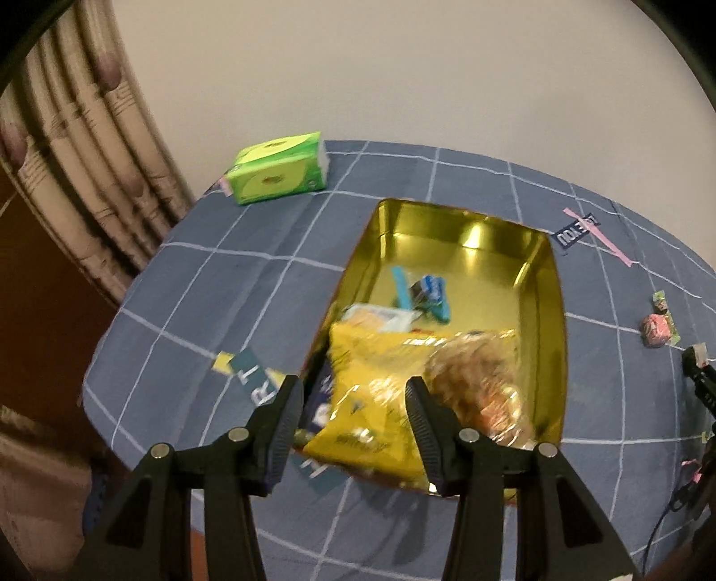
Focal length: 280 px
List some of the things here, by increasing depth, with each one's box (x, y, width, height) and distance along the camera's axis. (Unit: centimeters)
- clear plastic food package: [424, 331, 110, 118], 14.7 cm
- yellow snack bag: [303, 322, 149, 160], 14.8 cm
- white plastic packet: [341, 303, 80, 30], 20.5 cm
- blue candy wrapper: [392, 266, 59, 57], 21.9 cm
- gold metal tray: [304, 199, 263, 245], 24.9 cm
- green tissue pack: [225, 132, 103, 73], 31.8 cm

